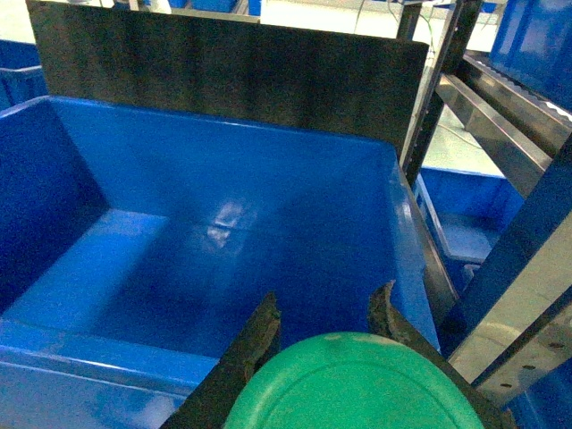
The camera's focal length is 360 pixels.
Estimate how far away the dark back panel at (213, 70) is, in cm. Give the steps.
Physical size ≈ 46.8 cm
Endpoints: (37, 45), (414, 99)
Size in the image = √((414 − 37)² + (99 − 45)²) = 381 px
Distance = focal length × physical size / size in the image = 360 × 46.8 / 381 = 44.2 cm
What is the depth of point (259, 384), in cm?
6.1
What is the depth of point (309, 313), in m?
0.421
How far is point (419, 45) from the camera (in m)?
0.386
